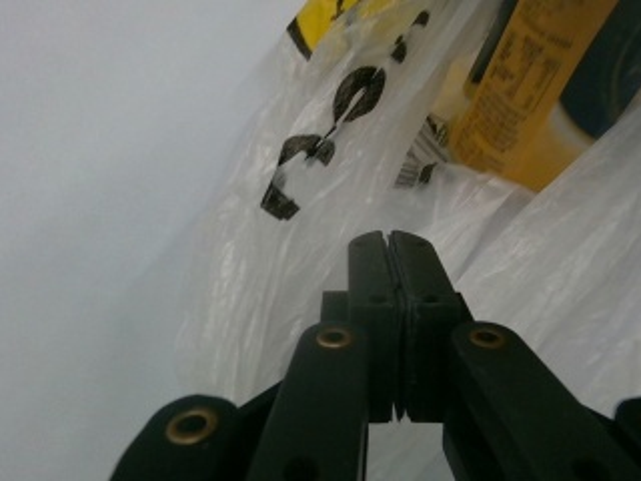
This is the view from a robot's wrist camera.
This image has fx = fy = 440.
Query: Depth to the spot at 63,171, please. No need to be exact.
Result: 18 cm
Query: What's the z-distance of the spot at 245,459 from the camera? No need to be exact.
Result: 6 cm
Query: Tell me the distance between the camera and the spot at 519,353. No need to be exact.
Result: 6 cm
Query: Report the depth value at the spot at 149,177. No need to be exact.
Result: 18 cm
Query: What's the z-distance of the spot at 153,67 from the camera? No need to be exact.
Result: 21 cm
